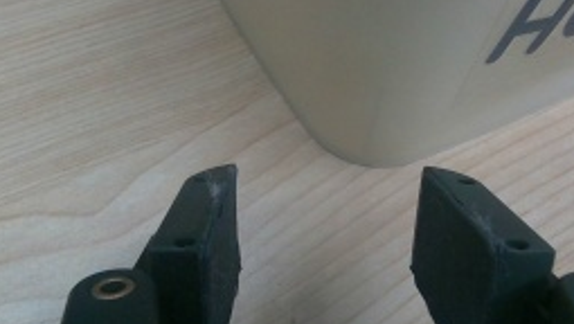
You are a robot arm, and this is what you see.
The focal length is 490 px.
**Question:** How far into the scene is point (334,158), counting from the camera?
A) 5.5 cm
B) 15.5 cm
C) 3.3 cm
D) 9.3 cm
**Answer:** B

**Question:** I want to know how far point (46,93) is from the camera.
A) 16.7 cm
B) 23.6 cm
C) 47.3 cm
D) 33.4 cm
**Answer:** A

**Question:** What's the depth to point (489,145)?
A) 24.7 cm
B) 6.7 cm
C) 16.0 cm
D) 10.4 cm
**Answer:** C

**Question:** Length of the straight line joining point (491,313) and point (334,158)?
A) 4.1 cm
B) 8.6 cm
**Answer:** B

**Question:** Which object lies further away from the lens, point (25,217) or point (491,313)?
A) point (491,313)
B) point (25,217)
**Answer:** B

